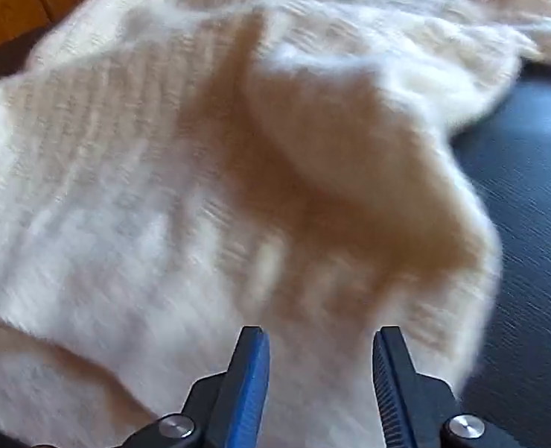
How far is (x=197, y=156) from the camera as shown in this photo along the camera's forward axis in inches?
9.26

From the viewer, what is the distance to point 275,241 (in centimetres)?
19.0

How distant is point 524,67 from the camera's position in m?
0.238

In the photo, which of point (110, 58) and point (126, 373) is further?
point (110, 58)

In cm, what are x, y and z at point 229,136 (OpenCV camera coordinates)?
(-2.5, -4.6, 23.8)

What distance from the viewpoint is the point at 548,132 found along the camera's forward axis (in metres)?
0.202

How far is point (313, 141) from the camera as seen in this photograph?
19.7 centimetres

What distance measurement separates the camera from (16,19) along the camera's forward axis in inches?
39.70

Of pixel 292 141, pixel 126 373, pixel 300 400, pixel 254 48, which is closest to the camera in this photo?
pixel 300 400

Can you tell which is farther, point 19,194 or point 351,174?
point 19,194

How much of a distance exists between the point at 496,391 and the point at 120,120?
0.248m

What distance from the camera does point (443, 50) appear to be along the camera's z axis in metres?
0.239

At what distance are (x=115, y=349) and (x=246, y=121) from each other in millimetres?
134

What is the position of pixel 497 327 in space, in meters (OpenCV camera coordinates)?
(0.080, 0.039, 0.149)

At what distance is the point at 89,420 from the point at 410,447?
0.137 metres

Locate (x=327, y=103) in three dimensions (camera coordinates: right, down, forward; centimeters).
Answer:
(2.2, -5.2, 19.1)

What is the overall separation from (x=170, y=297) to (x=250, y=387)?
9.5 centimetres

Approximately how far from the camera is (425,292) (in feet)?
0.500

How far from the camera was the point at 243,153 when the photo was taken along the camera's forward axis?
227mm

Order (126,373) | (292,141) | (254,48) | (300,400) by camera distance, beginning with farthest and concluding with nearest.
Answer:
(254,48) > (292,141) > (126,373) > (300,400)

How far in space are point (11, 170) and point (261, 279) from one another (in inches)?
8.13

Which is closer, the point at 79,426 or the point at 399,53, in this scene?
the point at 79,426

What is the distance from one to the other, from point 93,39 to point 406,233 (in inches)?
13.01
